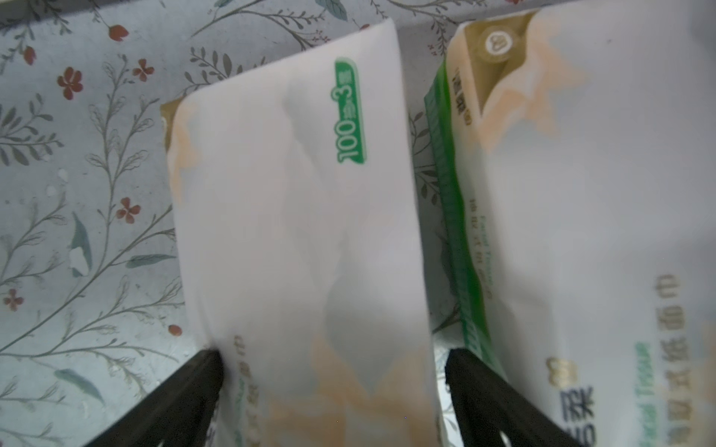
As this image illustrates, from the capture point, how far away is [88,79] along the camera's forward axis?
14.2cm

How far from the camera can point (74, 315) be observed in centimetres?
14.2

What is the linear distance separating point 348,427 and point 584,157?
9.6 cm

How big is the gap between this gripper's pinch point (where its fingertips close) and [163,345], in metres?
0.107

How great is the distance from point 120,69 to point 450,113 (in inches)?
6.97

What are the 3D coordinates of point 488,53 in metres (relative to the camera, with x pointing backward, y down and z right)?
(-0.074, -0.047, 0.044)

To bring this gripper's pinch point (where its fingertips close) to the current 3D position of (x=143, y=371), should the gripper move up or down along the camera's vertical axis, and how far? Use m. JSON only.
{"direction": "down", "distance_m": 0.028}

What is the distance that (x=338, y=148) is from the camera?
0.076m

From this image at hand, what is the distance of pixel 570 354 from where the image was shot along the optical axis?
0.066 meters

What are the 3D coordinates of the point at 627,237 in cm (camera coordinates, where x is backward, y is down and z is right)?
(-6.7, 0.4, 7.7)

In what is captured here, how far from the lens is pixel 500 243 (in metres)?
0.071

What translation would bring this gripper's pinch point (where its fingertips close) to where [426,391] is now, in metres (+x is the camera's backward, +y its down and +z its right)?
(0.025, -0.006, 0.024)

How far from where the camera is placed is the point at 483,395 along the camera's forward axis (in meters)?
0.075

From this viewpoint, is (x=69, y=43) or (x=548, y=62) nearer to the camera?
(x=548, y=62)

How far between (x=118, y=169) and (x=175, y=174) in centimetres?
9.2

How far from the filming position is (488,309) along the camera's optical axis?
0.276 feet

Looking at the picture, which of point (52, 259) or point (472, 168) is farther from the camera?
point (52, 259)

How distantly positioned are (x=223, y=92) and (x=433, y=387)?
0.349 ft

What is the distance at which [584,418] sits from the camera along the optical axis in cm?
6.6

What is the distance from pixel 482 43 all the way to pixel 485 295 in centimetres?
7.5

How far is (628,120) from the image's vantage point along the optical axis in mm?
69

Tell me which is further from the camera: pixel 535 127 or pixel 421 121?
pixel 421 121

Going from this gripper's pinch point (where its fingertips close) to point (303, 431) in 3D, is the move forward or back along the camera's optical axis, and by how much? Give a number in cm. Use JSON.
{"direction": "back", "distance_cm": 2.5}

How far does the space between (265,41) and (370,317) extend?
0.143 metres

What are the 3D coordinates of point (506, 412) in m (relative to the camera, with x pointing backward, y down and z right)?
(-0.066, 0.047, 0.044)
